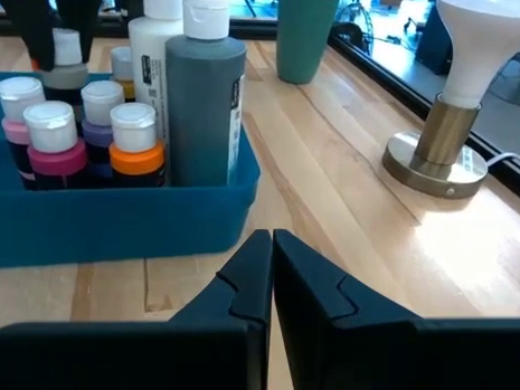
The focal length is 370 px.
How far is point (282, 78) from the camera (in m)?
0.55
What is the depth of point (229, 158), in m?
0.25
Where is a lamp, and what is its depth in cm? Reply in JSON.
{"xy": [498, 19], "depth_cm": 25.6}
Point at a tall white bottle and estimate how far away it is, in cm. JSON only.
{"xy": [154, 27], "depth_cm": 23.2}
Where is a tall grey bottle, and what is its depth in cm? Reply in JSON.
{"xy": [205, 54], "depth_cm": 20.3}
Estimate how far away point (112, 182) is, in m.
0.24
